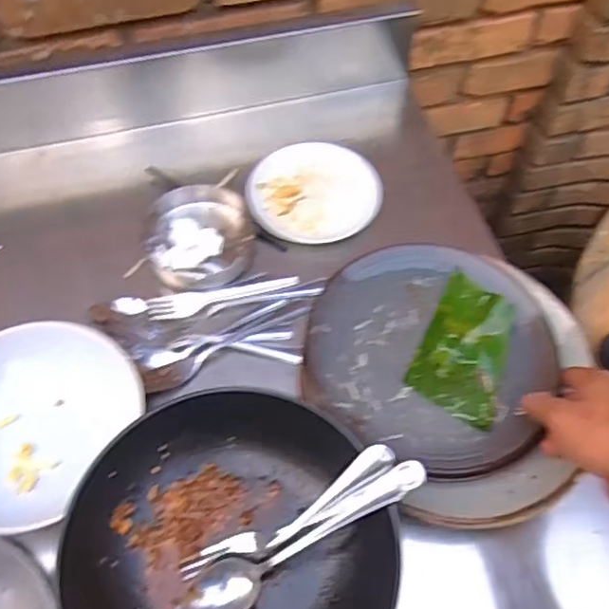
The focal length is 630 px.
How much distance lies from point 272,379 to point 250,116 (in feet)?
1.26

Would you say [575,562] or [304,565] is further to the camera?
[575,562]

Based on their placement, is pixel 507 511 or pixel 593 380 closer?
pixel 593 380

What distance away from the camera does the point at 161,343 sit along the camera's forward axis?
618 mm

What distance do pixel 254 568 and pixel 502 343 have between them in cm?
29.2

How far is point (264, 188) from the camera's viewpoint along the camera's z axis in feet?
2.35

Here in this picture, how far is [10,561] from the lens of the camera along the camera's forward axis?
507 millimetres

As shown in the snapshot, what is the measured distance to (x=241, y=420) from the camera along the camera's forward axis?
0.52 metres

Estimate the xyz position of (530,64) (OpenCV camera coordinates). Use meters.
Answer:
(0.320, -0.340, 0.901)

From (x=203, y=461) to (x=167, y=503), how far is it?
0.140 ft

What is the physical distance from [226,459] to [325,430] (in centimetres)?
8.6

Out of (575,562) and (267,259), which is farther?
(267,259)

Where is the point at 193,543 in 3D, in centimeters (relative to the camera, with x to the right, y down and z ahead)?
(-8.7, 18.7, 49.0)

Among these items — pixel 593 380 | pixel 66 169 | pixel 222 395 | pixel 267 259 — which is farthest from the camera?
pixel 66 169

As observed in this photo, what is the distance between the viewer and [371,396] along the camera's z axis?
0.55 meters

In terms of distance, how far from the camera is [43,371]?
1.862 feet

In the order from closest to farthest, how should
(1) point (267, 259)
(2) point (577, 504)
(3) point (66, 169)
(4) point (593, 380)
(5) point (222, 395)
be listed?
(4) point (593, 380), (5) point (222, 395), (2) point (577, 504), (1) point (267, 259), (3) point (66, 169)

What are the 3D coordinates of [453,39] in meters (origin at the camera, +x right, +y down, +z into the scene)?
(0.198, -0.351, 0.842)

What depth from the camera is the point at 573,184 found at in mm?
1091

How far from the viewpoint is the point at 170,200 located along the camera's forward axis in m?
0.66

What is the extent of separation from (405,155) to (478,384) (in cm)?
34.4

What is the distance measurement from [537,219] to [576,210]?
0.07 m

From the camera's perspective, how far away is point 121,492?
491 mm
